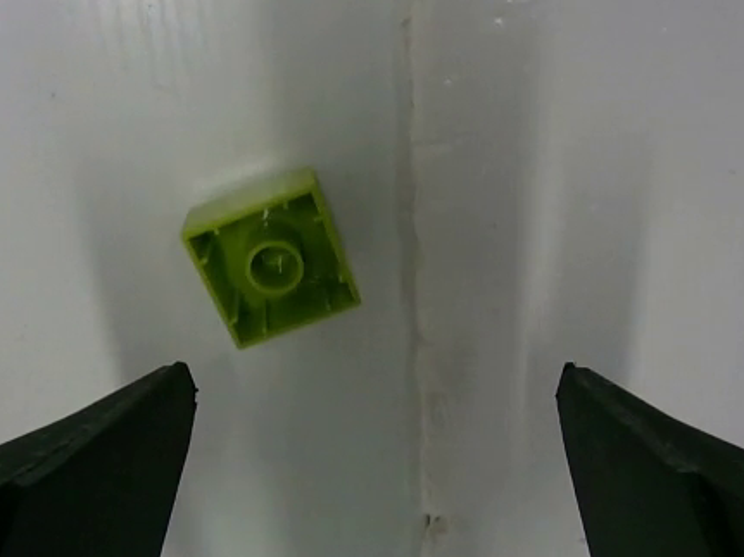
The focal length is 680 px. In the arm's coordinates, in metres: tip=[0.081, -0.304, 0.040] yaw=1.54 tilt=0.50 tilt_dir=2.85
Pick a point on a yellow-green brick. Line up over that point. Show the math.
Yellow-green brick: at (271, 257)
Where the gripper would land: (358, 313)
Gap right in the picture ~ -0.021 m
Gap up in the picture ~ 0.023 m
Picture right, in the arm's axes = (cos(yaw), sin(yaw)) = (cos(1.54), sin(1.54)) = (0.031, 1.000)
Picture up, in the arm's axes = (-sin(yaw), cos(yaw)) = (-1.000, 0.031)
Move = gap right * picture right + gap up * picture up = -0.021 * (0.031, 1.000) + 0.023 * (-1.000, 0.031) = (-0.024, -0.020) m
Goal = tip + move = (0.081, -0.304) + (-0.024, -0.020) = (0.057, -0.324) m
Distance to move = sqrt((-0.024)**2 + (-0.020)**2) = 0.031 m
Already lined up (within 0.02 m)? 0.031 >= 0.02, so no
